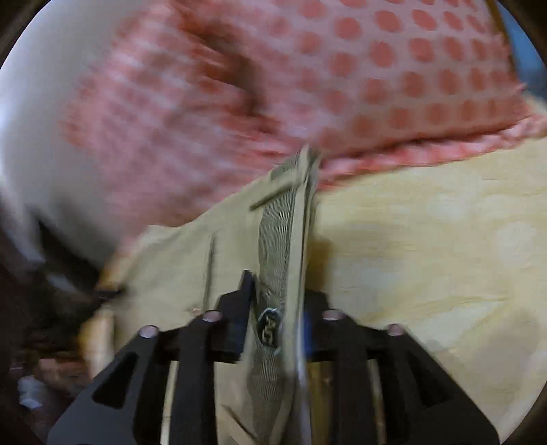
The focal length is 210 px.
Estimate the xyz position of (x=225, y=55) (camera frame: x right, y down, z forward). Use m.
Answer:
(-0.083, -0.296, 0.274)

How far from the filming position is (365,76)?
0.580 ft

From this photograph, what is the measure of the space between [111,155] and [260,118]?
34.6 centimetres

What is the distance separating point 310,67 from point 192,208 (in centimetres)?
31.1

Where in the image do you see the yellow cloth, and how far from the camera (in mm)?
(428, 256), 137 mm

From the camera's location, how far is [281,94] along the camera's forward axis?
0.797ft

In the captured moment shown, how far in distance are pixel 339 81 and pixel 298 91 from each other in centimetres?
5.5

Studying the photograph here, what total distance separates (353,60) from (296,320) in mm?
252

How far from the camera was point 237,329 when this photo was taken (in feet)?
0.25

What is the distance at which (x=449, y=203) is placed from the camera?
0.484 ft

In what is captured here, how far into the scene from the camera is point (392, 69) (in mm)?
159

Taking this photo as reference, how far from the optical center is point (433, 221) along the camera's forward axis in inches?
5.89

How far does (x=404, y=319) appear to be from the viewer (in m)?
0.12

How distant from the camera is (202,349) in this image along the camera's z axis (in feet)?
0.20

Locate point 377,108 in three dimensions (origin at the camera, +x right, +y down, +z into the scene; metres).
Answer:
(0.124, -0.137, 0.199)

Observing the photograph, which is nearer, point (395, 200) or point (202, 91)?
point (395, 200)

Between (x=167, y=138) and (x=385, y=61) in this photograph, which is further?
(x=167, y=138)

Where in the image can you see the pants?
(178, 259)

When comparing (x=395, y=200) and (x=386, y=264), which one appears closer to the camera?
(x=386, y=264)
